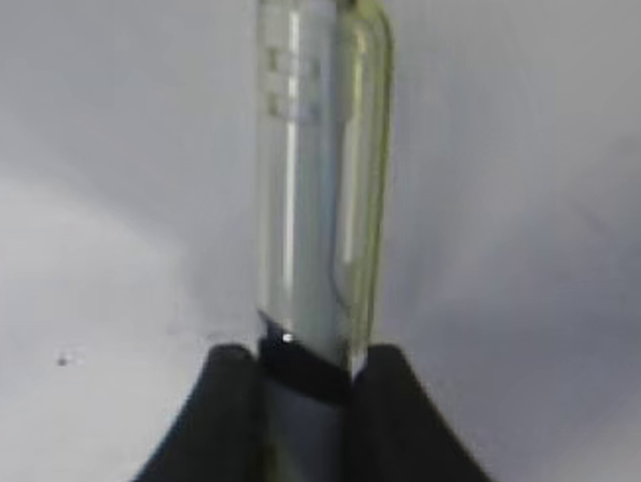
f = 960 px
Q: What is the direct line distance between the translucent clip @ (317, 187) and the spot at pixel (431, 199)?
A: approx. 1.3 inches
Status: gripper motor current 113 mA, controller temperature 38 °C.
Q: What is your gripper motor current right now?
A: 113 mA
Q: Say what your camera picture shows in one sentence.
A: The picture shows a clear, pen-like object with a dark band between two dark gripper fingers, against a pale grey surface.
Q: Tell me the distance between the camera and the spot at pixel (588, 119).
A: approx. 5.3 inches
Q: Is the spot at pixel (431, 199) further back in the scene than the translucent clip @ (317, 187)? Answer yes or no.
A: yes
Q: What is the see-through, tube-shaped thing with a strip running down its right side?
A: It looks like a pen
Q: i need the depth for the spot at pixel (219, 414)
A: approx. 3.9 inches
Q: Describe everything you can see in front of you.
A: A clear, pen-like object with a yellowish translucent clip along its right side stands upright in the middle of the view, with a dark band lower down. Two dark gripper fingers come in from the bottom on either side of it. The background is a plain, pale grey surface with soft shadows and a small dark speck on the left.
